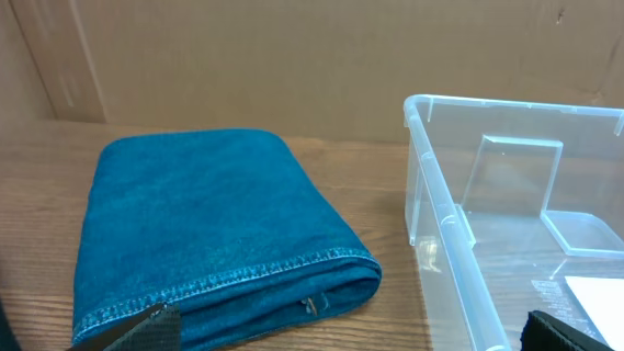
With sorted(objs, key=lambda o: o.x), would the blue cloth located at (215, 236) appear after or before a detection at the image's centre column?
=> before
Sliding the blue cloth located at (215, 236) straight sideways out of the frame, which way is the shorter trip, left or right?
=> left
